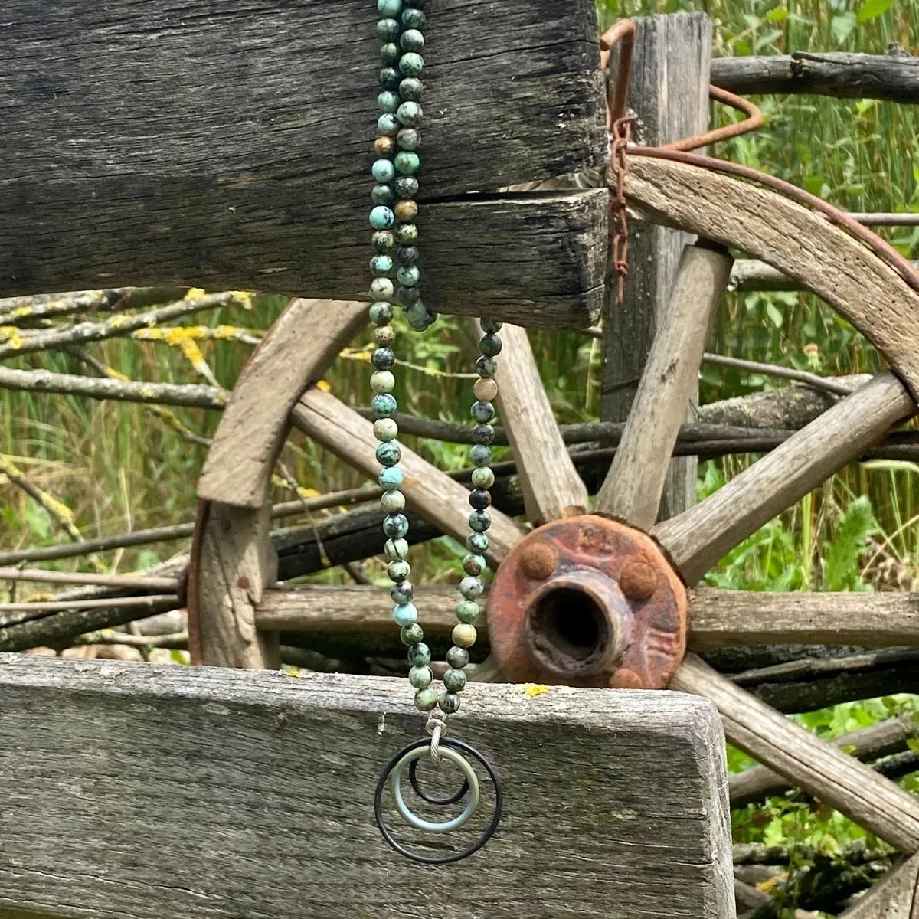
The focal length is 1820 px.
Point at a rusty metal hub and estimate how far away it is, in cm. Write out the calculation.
Pixel: (587, 608)
Opposite edges: (490, 596), (685, 619)
Size in the image = √((685 - 490)² + (619 - 596)²) = 196 px
Real size ≈ 15.9 cm
Distance from the camera = focal length × real size / size in the image = 1820 × 15.9 / 196 = 147.6 cm
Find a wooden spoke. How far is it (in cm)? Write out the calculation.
Pixel: (665, 390)
Opposite edges: (624, 520), (712, 250)
Size in the image = √((712 - 624)² + (520 - 250)²) = 284 px
Real size ≈ 23.9 cm
Distance from the camera = focal length × real size / size in the image = 1820 × 23.9 / 284 = 153.2 cm
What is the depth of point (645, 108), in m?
1.681
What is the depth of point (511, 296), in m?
0.909
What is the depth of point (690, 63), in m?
1.687
